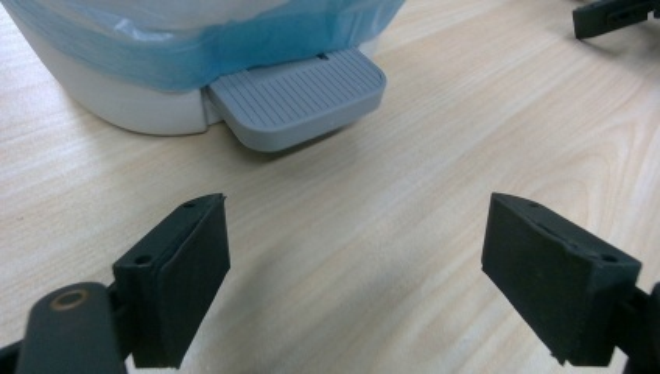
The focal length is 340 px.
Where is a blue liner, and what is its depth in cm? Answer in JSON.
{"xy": [195, 39], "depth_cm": 10.6}
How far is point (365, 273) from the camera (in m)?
0.125
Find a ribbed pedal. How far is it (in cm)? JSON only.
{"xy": [299, 97], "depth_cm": 13.1}
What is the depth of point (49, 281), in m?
0.108
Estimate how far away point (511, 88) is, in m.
0.211
